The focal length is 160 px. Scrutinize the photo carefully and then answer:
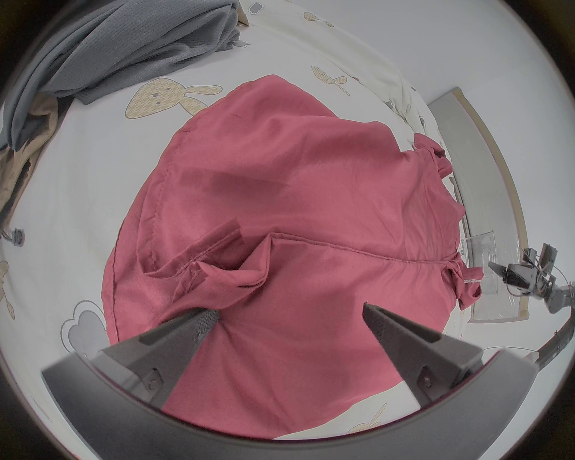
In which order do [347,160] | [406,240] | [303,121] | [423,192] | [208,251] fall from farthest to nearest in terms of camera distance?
1. [423,192]
2. [406,240]
3. [347,160]
4. [303,121]
5. [208,251]

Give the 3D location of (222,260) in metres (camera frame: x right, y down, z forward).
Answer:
(-0.034, 0.016, 0.078)

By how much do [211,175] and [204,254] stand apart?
0.139 ft

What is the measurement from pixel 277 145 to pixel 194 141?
5.1cm

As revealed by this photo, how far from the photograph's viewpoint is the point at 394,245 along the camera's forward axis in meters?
0.130

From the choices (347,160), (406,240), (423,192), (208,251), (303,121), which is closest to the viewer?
(208,251)

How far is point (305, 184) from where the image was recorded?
109mm

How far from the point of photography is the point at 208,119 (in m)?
0.079

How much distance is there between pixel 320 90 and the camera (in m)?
0.175

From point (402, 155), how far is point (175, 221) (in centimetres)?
29.1

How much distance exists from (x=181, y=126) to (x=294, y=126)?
0.082 m

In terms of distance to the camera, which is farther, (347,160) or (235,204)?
(347,160)

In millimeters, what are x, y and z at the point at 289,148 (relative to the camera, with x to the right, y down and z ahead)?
(2, -55, 97)

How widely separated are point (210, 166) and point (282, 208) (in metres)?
0.049

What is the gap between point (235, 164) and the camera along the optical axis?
83mm

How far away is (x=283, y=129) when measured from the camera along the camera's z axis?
0.316 ft

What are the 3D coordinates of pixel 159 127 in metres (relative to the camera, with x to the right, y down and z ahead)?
(-0.090, -0.073, 0.076)

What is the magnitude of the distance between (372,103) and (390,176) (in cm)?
25.6

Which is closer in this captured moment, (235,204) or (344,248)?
(235,204)

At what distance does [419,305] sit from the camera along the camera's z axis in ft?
0.504

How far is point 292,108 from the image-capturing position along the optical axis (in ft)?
0.355

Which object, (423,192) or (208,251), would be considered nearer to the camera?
(208,251)

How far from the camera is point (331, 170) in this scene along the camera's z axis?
121mm
